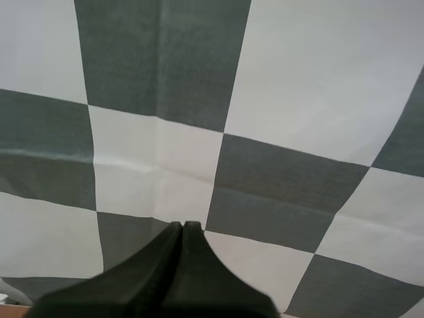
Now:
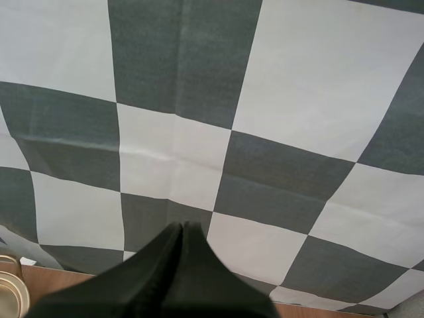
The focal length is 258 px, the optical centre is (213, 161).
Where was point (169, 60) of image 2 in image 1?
[147, 50]
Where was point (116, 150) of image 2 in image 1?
[90, 161]
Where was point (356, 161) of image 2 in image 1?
[370, 166]
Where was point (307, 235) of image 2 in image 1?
[314, 254]
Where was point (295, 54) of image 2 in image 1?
[296, 39]
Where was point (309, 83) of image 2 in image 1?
[314, 73]
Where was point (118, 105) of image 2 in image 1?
[90, 107]
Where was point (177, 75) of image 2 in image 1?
[158, 68]
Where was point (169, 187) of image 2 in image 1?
[154, 203]
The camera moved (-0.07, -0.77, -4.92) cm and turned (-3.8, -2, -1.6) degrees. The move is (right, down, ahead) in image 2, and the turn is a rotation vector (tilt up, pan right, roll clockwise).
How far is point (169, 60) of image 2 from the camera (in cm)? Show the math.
In image 1: (147, 50)
Lens distortion: small
Without the rotation = (147, 50) rotated by (3.8, 2, 1.6) degrees = (158, 28)
Shift in y = 28 - 60 = -32 px
Pixels from centre = 28 - 161 = -133 px
Depth = (focal length × move down - pixels from centre × move ahead) / shift = (258 × (-0.77) - (-133) × (-4.92)) / (-32) = (-198.66 - 654.36) / (-32) = -853.02 / (-32) = 26.7 cm
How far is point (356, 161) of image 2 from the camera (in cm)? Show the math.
In image 1: (370, 166)
Lens distortion: small
Without the rotation = (370, 166) rotated by (3.8, 2, 1.6) degrees = (383, 153)
Shift in x = 383 - 356 = 27 px
Pixels from centre = 383 - 213 = 170 px
Depth = (focal length × move right - pixels from centre × move ahead) / shift = (258 × (-0.07) - 170 × (-4.92)) / 27 = (-18.06 - (-836.4)) / 27 = 818.34 / 27 = 30.3 cm
